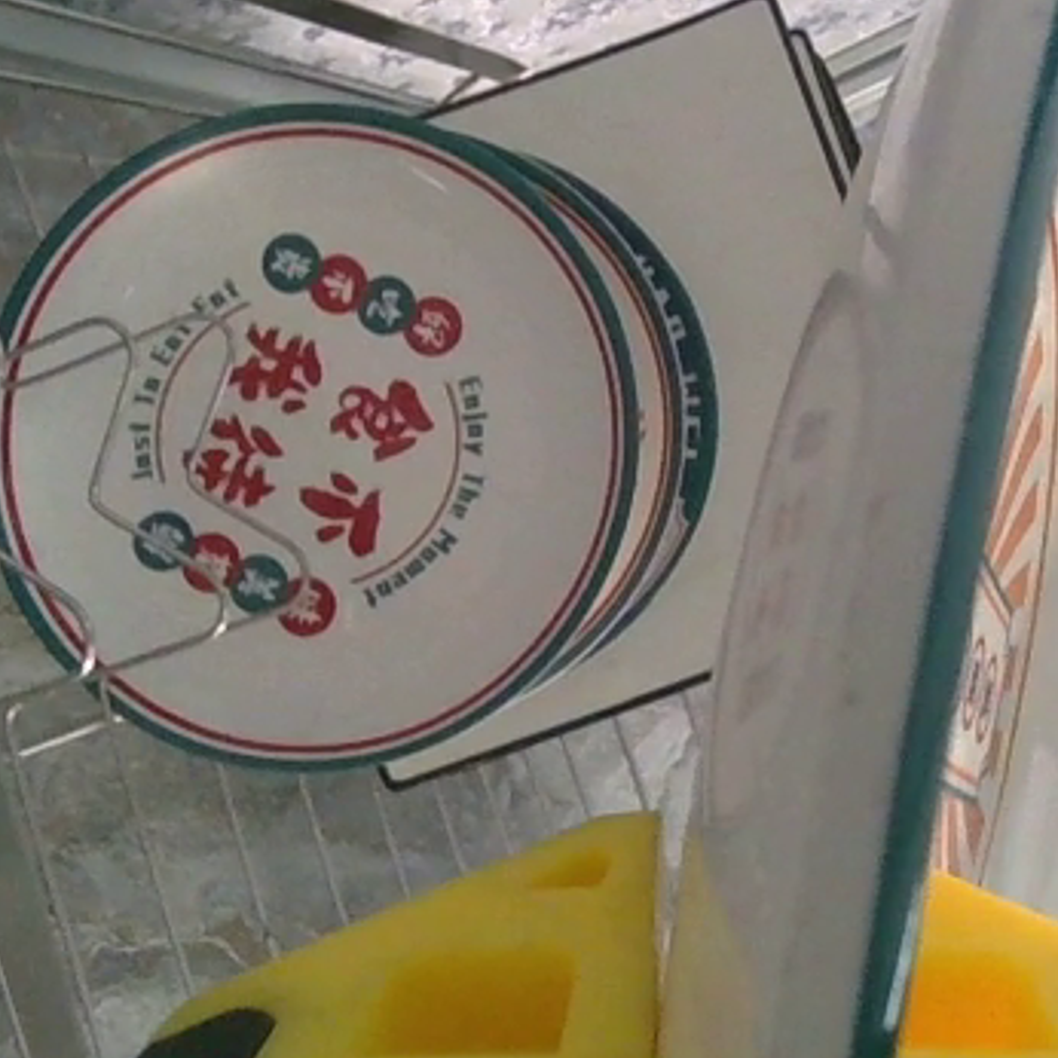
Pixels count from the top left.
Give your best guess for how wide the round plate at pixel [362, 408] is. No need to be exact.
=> I'd estimate 17 centimeters.
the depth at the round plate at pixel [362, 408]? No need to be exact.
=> Looks like 33 centimeters.
